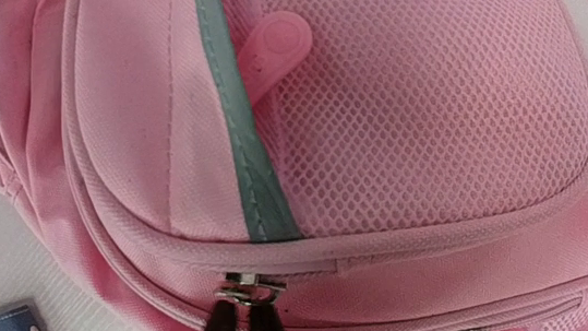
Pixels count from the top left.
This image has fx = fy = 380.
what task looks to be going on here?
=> Possibly handling or unzipping a bag, but the frame alone doesn't make it certain.
Is the grey reflective strip at <235, 111> less than 0.04 m from where the fingers end? (yes/no)
=> No.
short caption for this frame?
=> Close-up of a pink backpack
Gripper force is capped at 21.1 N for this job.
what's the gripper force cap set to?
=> It's capped at 21.1 N.
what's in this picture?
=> A close view of a pink fabric bag with a mesh panel, a grey-green strip, a pink tab and metal zipper pulls, lying on a pale surface.
In the image from the wrist camera, what shift lines the gripper up on the bag at <387, 57>? (Unit: meters)
=> 0.037 m right, 0.060 m up.
